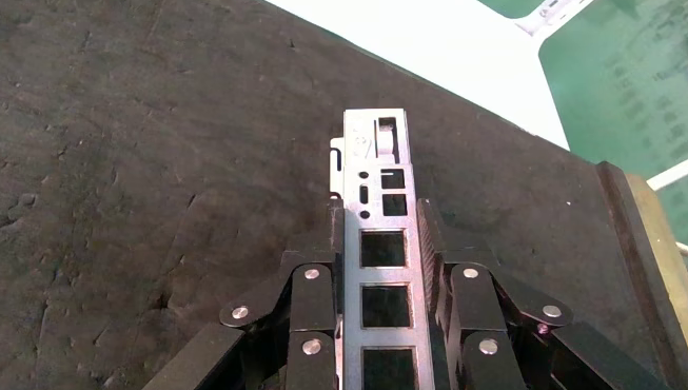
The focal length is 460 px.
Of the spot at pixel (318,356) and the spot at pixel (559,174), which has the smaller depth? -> The spot at pixel (318,356)
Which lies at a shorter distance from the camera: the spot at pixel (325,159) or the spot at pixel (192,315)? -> The spot at pixel (192,315)
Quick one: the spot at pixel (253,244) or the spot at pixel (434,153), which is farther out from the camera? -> The spot at pixel (434,153)
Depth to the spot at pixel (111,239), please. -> Roughly 14.7 centimetres
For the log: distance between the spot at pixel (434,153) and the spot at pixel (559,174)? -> Roughly 11.6 centimetres
